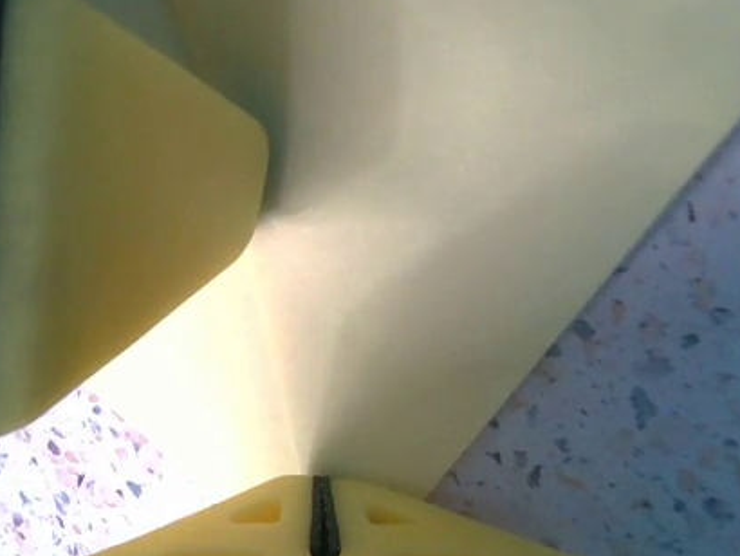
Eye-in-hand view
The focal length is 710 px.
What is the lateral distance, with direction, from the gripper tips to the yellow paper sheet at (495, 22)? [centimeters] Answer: Probably 1.6 centimeters right.
